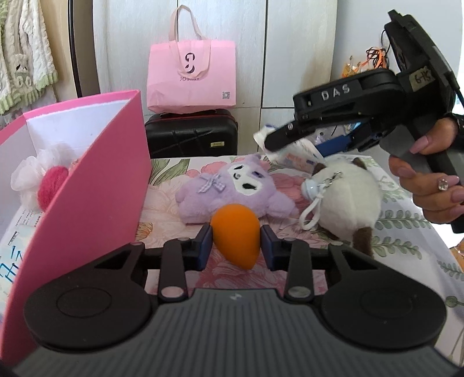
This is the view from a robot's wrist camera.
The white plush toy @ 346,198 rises 6.6 cm from the table.
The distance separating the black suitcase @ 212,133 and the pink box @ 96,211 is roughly 63.1 cm.
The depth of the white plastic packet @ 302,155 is 21.7 cm.
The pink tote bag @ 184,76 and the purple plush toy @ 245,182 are 62.0 cm apart.
